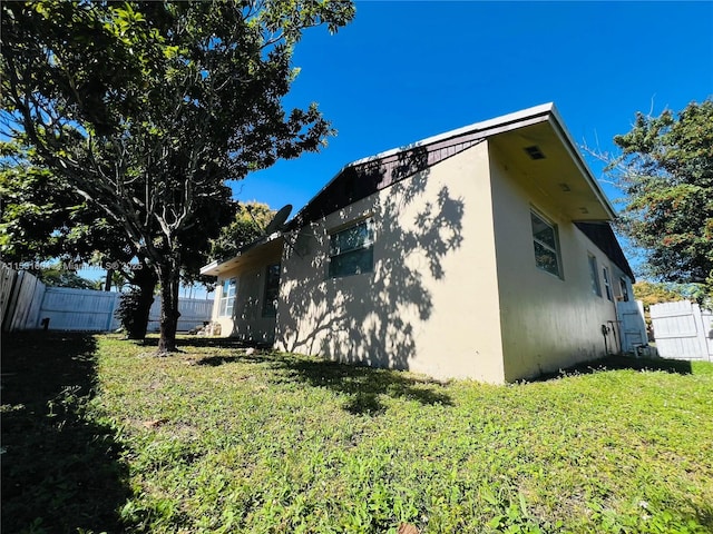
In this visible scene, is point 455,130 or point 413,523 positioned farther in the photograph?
point 455,130

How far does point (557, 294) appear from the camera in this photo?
22.9 ft

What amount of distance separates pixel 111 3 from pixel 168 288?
5167mm

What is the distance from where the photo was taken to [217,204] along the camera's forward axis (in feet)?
35.9

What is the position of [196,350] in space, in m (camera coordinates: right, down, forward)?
(-4.16, 2.19, 8.19)

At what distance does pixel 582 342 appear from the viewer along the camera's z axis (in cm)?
807

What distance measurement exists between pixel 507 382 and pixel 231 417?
3.72 meters

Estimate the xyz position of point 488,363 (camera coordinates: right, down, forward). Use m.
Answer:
(1.97, 1.43, 4.68)

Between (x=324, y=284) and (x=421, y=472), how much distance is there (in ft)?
20.0

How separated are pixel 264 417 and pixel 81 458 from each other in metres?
1.47

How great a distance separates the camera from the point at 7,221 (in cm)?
843

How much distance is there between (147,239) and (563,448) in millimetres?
8182

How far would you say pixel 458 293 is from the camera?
17.2ft

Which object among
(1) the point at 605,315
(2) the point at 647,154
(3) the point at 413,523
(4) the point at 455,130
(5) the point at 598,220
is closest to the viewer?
(3) the point at 413,523

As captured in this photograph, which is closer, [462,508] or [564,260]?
[462,508]

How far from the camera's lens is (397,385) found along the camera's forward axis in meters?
4.67

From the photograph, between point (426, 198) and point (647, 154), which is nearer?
point (426, 198)

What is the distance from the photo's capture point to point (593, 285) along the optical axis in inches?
401

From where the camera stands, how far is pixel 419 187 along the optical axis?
624 cm

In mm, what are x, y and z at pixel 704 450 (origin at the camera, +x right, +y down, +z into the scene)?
(2986, 1572, 2699)

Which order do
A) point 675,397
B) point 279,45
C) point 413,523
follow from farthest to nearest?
1. point 279,45
2. point 675,397
3. point 413,523

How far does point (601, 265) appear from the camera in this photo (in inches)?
451

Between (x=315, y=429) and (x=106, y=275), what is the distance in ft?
102
